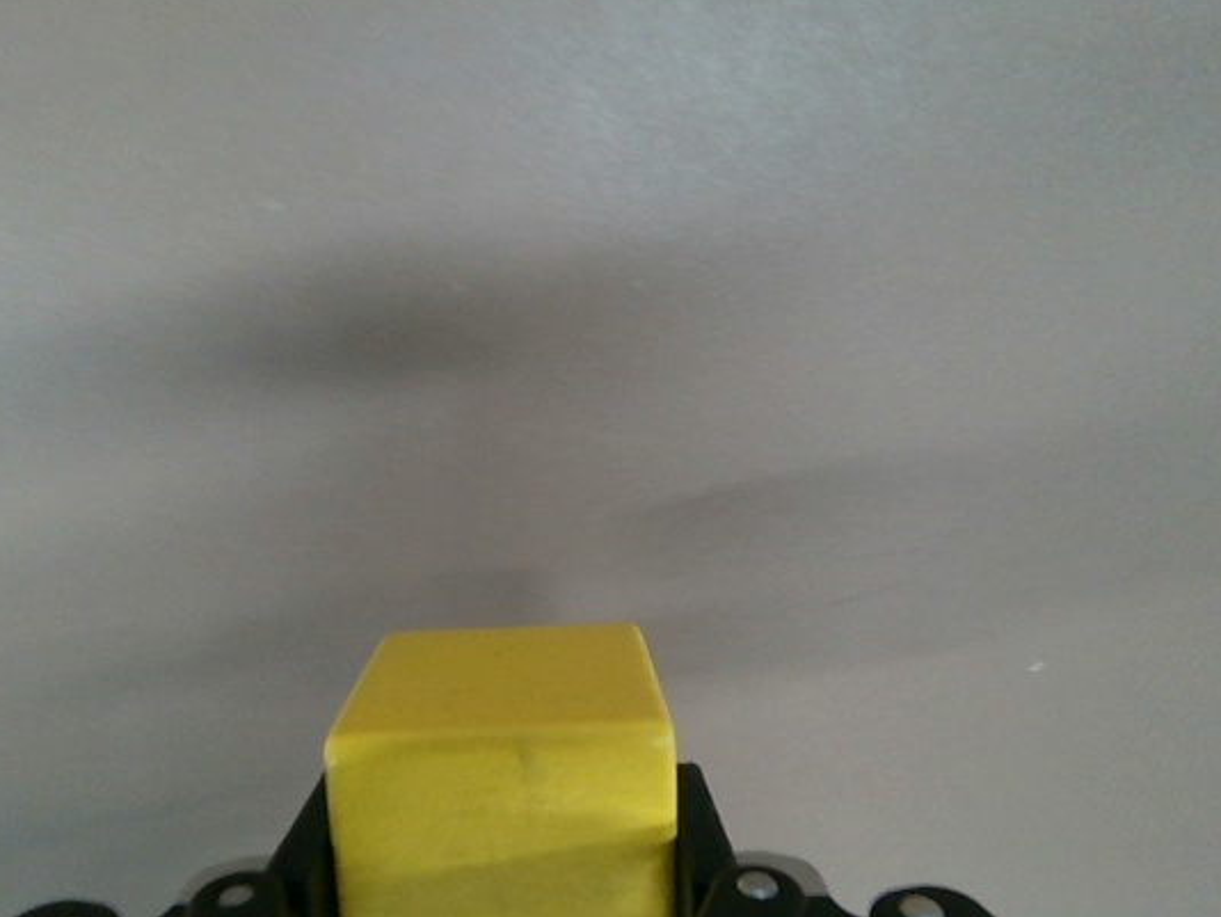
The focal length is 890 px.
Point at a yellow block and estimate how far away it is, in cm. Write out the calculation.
Position in the image: (499, 760)
Opposite edges: (334, 834), (672, 824)
Size in the image = sqrt((672 - 334)^2 + (834 - 824)^2) = 338 px
Physical size ≈ 4.9 cm
Depth = focal length * physical size / size in the image = 890 * 4.9 / 338 = 12.9 cm
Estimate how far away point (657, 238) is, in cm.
20.4
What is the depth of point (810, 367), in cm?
21.3
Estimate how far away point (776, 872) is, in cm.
11.7
